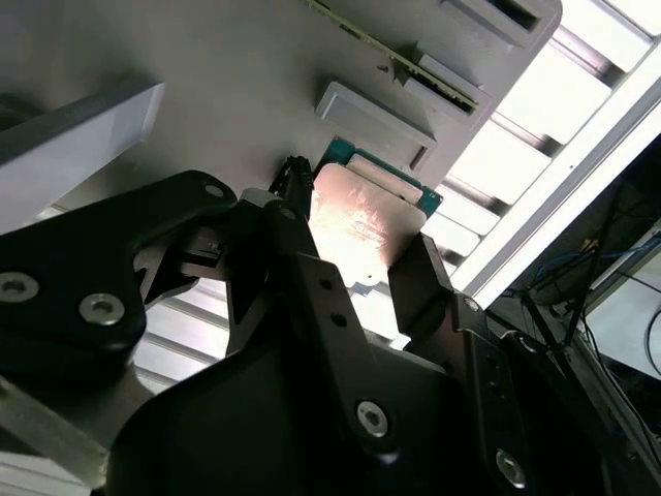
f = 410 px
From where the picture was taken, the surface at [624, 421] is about 98.0cm away.
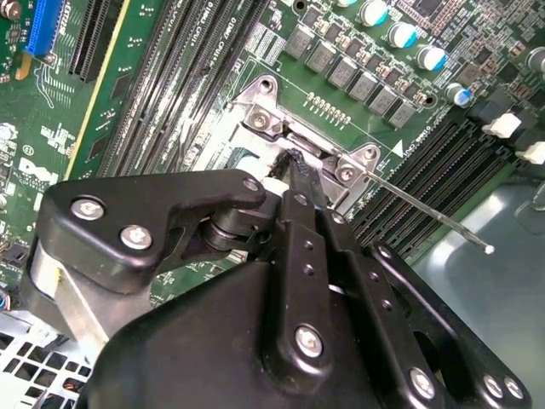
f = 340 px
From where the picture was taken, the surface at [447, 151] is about 15.0cm away.
